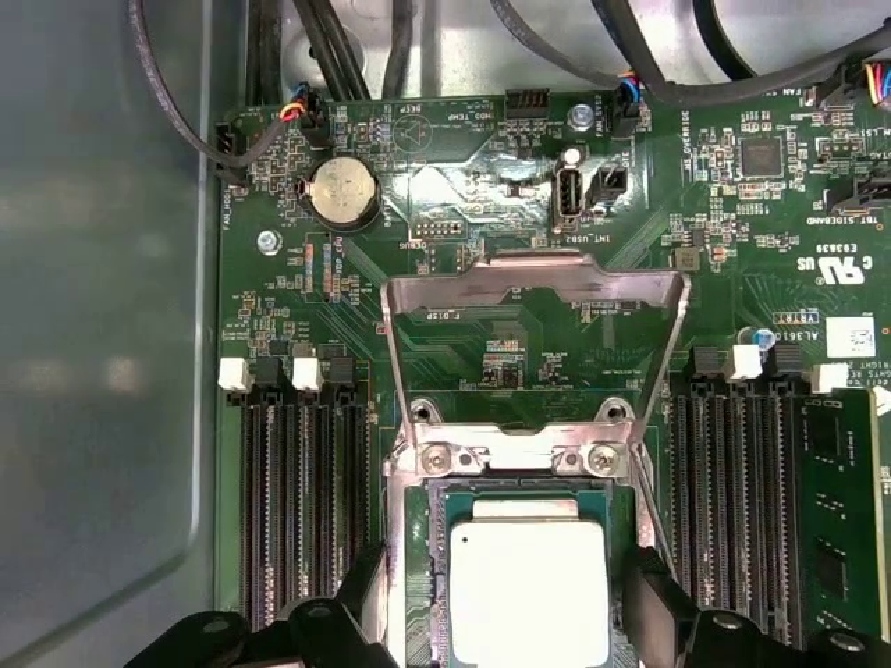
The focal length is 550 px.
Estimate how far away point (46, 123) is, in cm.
10.5
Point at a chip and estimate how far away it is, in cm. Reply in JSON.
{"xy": [759, 153], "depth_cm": 15.9}
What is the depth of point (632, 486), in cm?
15.5
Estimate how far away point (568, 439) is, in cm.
14.8
